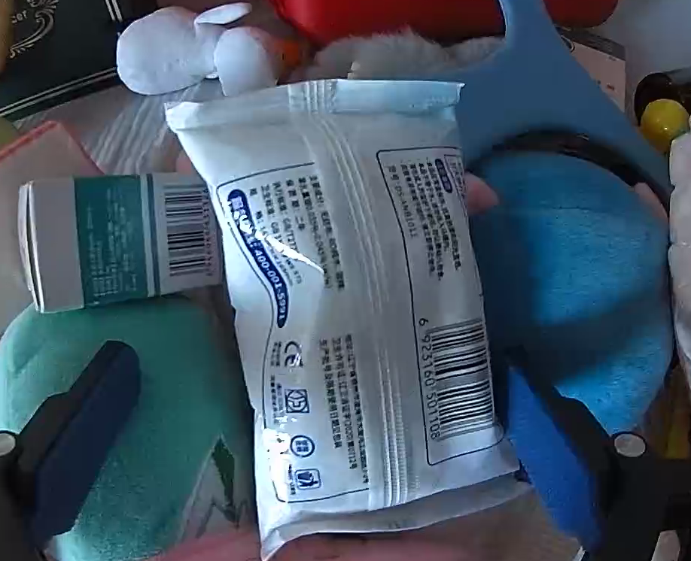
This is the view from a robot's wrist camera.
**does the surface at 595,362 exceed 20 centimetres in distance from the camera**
nope

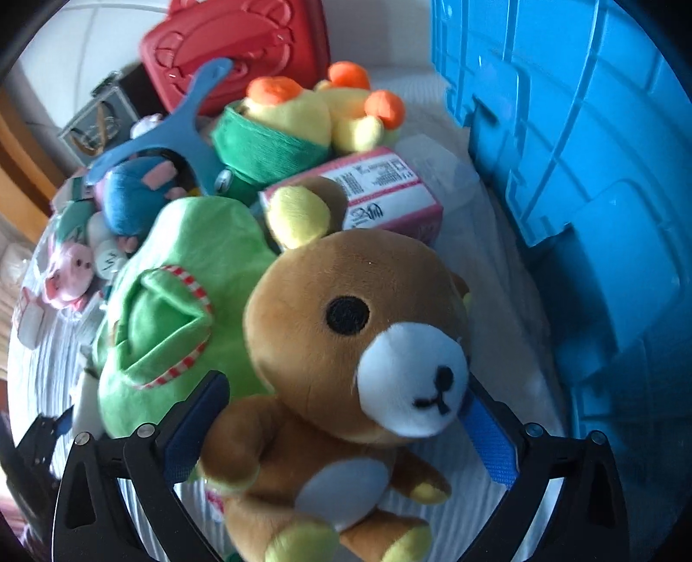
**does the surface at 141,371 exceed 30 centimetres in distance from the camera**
nope

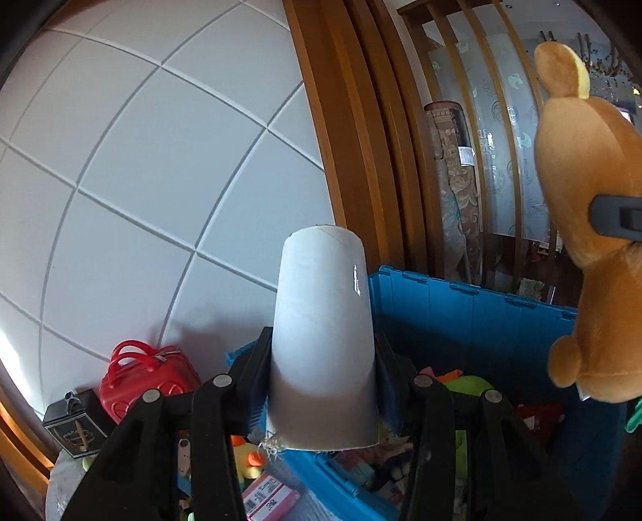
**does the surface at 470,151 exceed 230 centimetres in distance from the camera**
nope

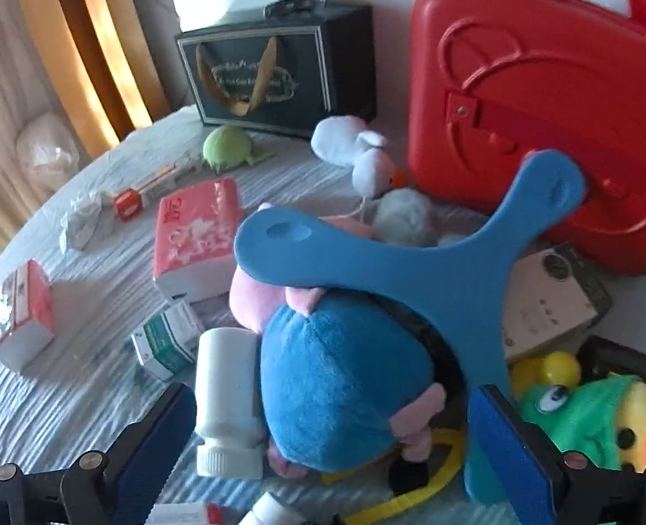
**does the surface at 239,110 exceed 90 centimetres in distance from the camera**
nope

